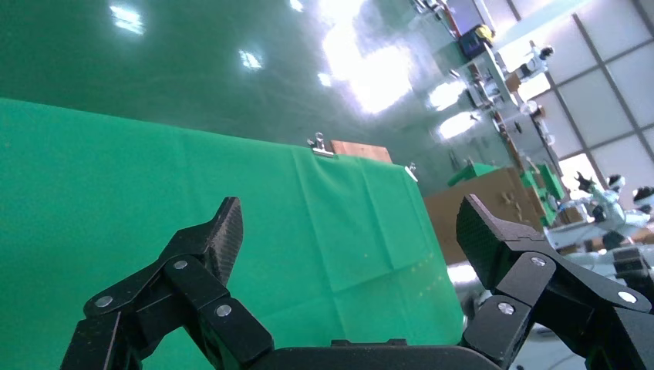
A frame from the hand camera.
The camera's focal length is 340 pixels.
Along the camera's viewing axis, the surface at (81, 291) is 38.5 cm out.
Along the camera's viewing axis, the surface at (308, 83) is 242.1 cm out.
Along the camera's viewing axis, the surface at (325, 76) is 263.1 cm out.
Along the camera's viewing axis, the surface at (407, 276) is 97.6 cm out.
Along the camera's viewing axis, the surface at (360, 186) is 95.4 cm out.
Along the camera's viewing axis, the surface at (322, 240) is 74.5 cm out.
